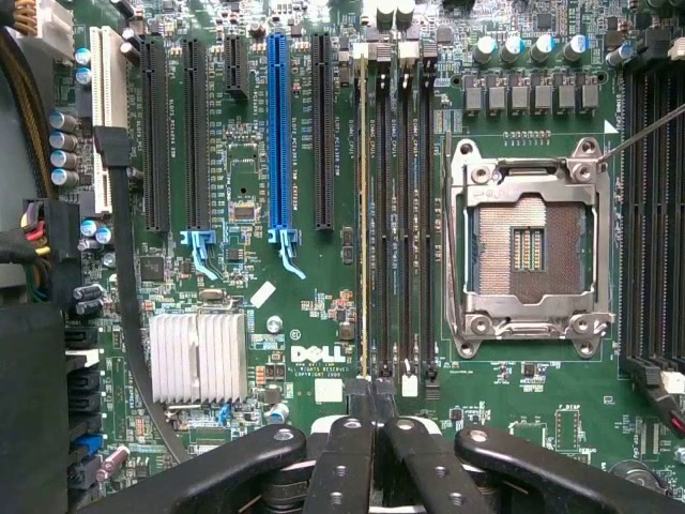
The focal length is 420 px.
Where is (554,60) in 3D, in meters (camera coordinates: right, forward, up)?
(0.099, 0.194, 0.094)

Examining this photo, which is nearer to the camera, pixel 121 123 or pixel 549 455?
pixel 549 455

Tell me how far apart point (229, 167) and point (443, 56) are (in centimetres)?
11.5

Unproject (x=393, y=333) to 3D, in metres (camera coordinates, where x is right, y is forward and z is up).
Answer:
(0.025, 0.200, -0.034)

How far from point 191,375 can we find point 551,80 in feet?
0.719

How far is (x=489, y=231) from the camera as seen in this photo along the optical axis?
0.196 metres

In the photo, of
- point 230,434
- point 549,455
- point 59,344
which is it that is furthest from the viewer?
point 230,434

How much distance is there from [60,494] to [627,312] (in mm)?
271

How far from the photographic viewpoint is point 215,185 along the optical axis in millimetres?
206

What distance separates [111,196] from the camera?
192 millimetres

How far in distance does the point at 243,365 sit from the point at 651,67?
0.229m

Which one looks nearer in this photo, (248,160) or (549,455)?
(549,455)

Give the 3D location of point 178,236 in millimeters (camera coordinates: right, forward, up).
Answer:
(-81, 208, 13)

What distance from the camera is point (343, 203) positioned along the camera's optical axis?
203 mm

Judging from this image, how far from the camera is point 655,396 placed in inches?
7.08

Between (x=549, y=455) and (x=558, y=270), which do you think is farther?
(x=558, y=270)

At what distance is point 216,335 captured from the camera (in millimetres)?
201

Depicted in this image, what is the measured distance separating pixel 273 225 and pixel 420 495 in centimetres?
13.9

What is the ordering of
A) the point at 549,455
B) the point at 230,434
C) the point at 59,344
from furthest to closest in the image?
the point at 230,434 > the point at 59,344 > the point at 549,455

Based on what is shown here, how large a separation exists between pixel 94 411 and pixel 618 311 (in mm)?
264

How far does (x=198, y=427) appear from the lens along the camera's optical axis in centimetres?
21.0

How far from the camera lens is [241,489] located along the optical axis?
8.9cm

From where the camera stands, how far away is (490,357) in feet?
0.662
